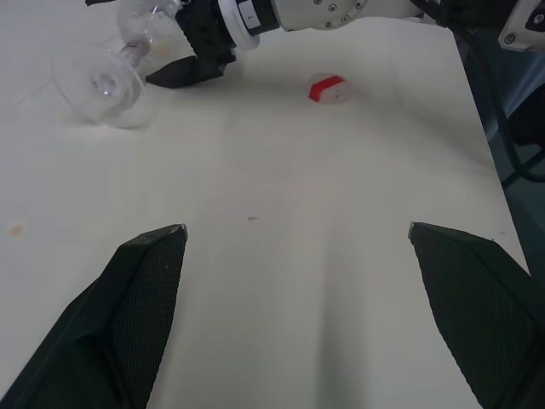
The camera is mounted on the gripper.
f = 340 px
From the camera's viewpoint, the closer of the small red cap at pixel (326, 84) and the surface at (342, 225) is the surface at (342, 225).
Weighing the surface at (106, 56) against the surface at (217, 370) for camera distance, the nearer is the surface at (217, 370).
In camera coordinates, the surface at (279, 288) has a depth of 182 mm.
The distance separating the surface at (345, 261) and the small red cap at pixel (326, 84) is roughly 185 mm.
